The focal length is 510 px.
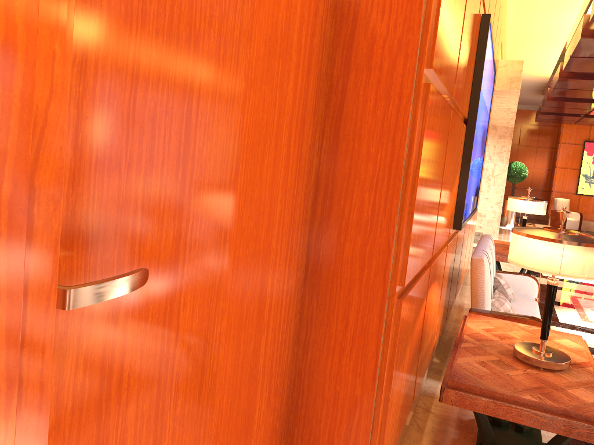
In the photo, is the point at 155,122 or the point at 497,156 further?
the point at 497,156

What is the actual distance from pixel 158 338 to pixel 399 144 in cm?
107

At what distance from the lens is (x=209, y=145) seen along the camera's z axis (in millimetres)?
1229

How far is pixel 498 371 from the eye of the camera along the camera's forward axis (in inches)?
97.1

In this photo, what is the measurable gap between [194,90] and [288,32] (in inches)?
20.8

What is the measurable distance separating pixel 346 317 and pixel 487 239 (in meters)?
3.16

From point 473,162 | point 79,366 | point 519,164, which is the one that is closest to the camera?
point 79,366

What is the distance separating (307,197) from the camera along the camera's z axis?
1897 mm

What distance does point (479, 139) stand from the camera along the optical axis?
165 inches

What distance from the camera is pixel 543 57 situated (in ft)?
37.0

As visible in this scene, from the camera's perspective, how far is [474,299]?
369 centimetres

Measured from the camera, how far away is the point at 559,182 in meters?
16.9

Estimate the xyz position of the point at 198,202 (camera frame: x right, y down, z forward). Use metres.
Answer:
(-0.23, 0.00, 1.22)

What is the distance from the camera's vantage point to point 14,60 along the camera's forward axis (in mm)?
319

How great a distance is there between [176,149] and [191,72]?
17 cm

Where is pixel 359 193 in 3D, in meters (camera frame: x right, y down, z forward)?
(0.23, -0.03, 1.88)

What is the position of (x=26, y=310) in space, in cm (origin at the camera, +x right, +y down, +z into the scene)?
(-20, 8, 38)

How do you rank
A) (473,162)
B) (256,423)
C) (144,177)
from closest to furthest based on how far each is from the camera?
(144,177) < (256,423) < (473,162)

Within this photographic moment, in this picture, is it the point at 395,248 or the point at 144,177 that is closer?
the point at 144,177

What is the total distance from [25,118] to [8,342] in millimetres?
150

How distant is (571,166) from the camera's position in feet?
54.8

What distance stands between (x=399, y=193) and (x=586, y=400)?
1326 mm

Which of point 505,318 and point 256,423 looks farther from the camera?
point 505,318
